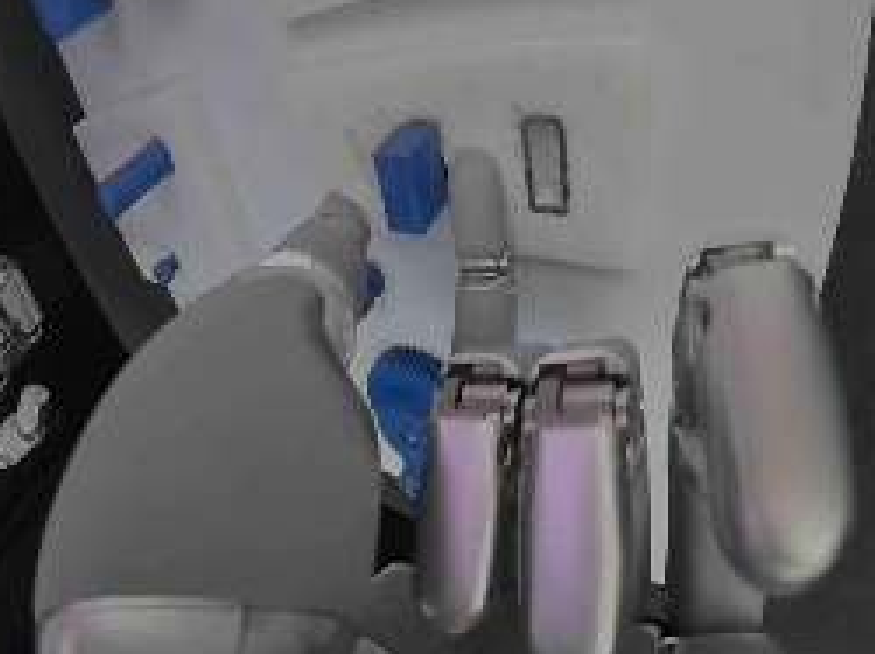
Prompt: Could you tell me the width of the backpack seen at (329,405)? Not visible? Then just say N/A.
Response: N/A

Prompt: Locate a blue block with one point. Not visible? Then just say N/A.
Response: (411,183)

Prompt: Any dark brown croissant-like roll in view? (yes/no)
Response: No.

